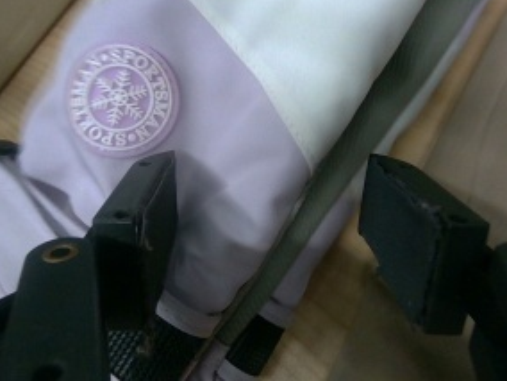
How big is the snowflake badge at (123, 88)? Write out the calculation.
True span ~ 3.2 cm
Opposite edges: (123, 45), (123, 156)
Apparent span = 156 - 45 = 111 px
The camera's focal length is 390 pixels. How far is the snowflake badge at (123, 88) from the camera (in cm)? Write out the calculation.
Depth = focal length * true span / apparent span = 390 * 3.2 / 111 = 11.2 cm
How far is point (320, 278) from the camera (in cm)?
12.8
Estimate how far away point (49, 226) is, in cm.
11.1
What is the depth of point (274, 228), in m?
0.111
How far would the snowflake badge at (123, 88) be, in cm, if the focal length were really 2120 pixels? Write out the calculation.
Depth = focal length * true span / apparent span = 2120 * 3.2 / 111 = 61.1 cm
